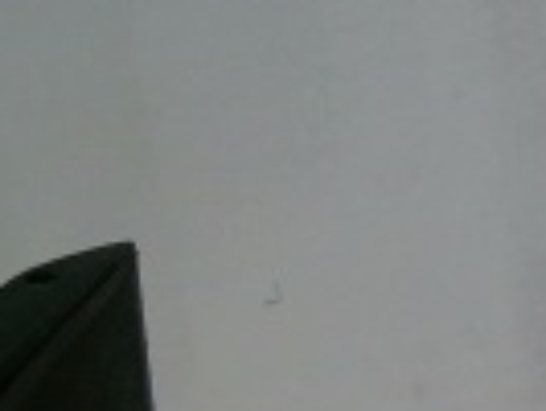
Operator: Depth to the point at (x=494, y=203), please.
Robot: About 250 mm.
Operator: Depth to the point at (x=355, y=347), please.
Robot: About 269 mm.
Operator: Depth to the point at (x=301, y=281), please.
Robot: About 268 mm.
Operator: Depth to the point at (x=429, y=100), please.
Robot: About 247 mm.
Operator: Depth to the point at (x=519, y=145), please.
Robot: About 245 mm.
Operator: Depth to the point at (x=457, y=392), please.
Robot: About 266 mm.
